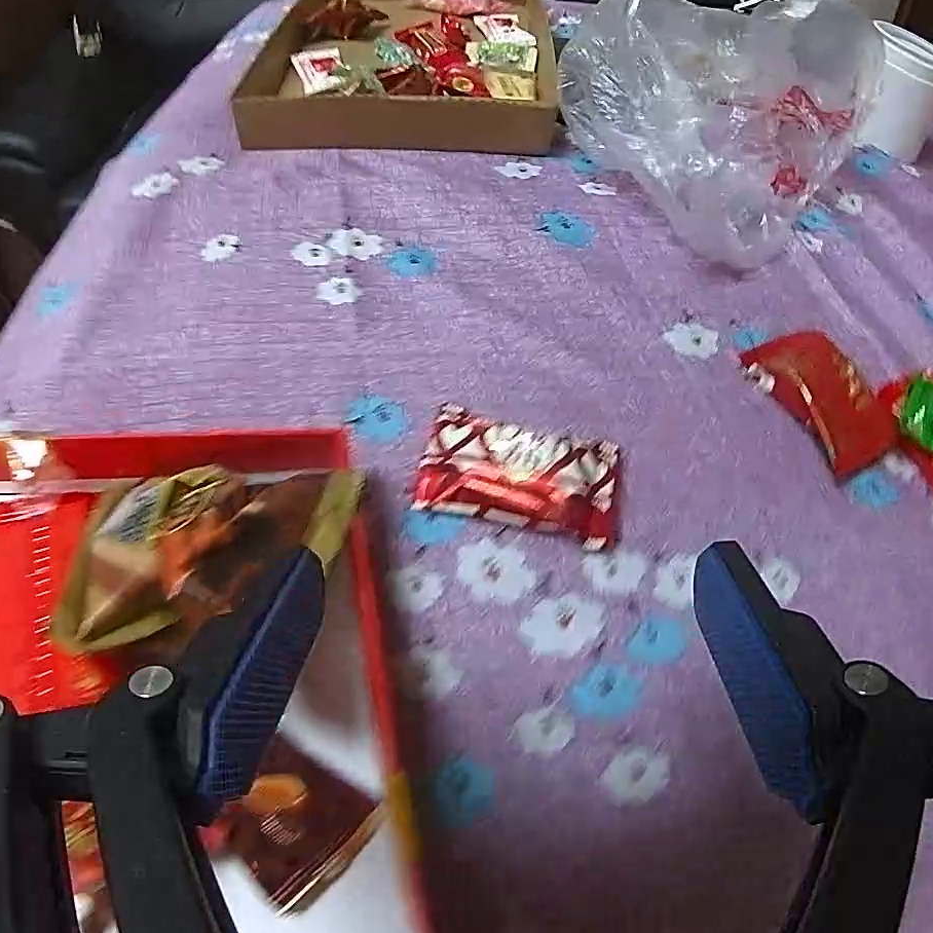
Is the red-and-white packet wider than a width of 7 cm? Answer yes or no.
no

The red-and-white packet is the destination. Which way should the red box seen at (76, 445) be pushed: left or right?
right

